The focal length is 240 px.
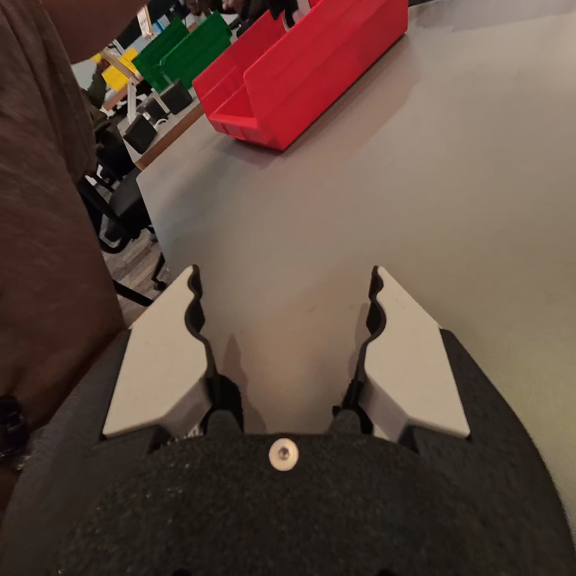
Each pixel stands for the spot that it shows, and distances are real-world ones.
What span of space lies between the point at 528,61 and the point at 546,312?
25.6cm

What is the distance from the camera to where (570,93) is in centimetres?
18.8

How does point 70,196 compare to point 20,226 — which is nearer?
point 20,226

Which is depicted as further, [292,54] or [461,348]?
[292,54]

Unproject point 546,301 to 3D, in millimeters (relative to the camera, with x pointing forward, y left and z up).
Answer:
(132, -141, -8)

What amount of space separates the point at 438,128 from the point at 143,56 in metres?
1.158

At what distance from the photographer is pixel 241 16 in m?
0.546

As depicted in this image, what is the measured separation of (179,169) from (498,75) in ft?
1.788

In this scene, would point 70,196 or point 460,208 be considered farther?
point 70,196

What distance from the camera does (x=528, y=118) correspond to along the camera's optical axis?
0.195m

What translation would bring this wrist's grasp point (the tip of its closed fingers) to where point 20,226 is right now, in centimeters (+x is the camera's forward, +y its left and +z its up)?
(4.7, 22.0, 3.6)

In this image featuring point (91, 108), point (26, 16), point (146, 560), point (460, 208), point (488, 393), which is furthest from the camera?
point (91, 108)

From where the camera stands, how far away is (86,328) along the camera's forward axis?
0.806 ft

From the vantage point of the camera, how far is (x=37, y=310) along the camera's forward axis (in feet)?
0.677

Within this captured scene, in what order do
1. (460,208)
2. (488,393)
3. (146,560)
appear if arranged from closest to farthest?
(146,560) < (488,393) < (460,208)

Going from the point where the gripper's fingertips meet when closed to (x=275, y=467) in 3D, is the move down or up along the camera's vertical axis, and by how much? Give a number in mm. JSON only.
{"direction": "down", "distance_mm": 51}

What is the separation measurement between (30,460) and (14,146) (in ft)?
0.931

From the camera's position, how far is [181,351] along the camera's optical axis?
0.255ft

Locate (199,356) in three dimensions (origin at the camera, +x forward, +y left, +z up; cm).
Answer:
(7.6, 2.8, -2.1)

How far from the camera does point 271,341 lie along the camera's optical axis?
20.3 cm

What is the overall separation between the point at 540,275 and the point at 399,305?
0.361ft

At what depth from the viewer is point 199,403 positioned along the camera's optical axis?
69 millimetres

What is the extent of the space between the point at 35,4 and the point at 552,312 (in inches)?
20.91

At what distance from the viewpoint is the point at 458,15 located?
1.055 ft

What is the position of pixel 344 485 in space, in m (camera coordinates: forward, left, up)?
(0.045, -0.011, -0.037)

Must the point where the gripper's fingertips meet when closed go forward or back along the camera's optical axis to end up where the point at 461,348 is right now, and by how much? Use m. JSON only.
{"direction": "back", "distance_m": 0.074}

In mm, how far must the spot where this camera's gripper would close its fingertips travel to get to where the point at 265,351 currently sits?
85
